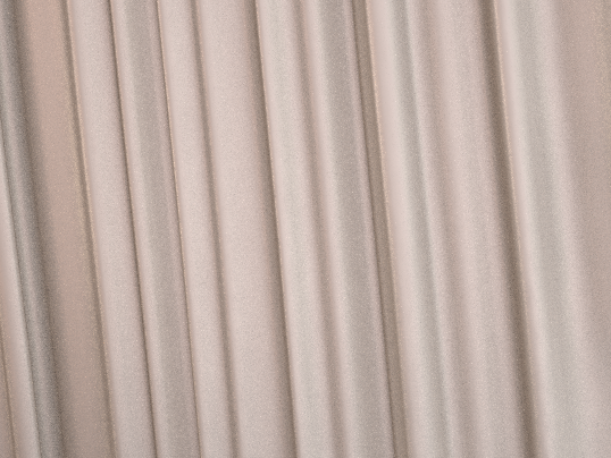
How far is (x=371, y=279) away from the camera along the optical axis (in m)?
0.92

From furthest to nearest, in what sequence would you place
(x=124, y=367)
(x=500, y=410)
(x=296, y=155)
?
(x=124, y=367)
(x=296, y=155)
(x=500, y=410)

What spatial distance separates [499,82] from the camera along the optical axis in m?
0.80

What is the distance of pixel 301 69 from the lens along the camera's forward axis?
91 centimetres

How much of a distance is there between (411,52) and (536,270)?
21cm

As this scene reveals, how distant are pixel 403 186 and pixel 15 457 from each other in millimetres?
594

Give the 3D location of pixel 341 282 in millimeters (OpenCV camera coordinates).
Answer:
(32, 48, 911)

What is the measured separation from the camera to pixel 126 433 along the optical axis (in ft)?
3.45

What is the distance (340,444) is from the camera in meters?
0.92

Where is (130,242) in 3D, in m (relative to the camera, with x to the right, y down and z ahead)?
(-0.18, 0.01, 1.05)

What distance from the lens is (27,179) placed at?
114 cm

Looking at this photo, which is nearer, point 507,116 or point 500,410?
point 507,116

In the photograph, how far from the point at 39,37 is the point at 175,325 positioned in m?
0.35

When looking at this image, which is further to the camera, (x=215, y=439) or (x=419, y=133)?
(x=215, y=439)

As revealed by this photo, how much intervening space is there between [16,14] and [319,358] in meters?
0.53

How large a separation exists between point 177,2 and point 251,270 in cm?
27

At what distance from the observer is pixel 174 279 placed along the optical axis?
1032 mm

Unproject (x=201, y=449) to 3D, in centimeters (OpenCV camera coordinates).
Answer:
(-10, 22, 98)

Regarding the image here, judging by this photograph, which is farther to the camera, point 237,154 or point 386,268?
point 237,154

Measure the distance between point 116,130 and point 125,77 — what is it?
6 centimetres

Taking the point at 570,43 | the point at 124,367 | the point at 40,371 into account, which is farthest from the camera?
the point at 40,371

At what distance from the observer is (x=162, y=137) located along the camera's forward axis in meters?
1.03

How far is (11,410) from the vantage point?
1.14m
